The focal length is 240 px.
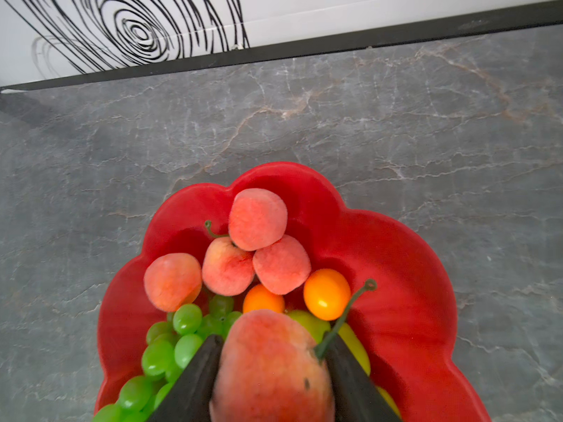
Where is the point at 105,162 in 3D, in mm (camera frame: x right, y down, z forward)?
(-225, -58, 293)

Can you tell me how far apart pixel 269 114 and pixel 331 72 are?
7.0 cm

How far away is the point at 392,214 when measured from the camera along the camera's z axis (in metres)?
0.19

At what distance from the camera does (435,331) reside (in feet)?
0.42

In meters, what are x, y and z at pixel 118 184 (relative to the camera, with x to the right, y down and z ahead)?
(-0.198, -0.030, 0.279)

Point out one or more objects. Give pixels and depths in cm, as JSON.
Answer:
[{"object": "peach", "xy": [271, 376], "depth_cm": 6.7}]

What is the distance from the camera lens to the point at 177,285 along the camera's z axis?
16.3cm

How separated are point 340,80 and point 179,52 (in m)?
0.23

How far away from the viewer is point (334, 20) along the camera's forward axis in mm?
250

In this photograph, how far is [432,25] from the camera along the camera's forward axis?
0.23 m

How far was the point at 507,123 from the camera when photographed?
7.16 inches

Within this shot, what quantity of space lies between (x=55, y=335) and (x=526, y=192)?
0.46 m

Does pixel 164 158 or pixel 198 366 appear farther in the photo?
pixel 164 158

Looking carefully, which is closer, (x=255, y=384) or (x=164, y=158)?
(x=255, y=384)

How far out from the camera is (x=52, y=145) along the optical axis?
1.091 ft

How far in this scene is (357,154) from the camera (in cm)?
20.7

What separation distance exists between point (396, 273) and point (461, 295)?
0.06 meters

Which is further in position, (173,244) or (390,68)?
(390,68)
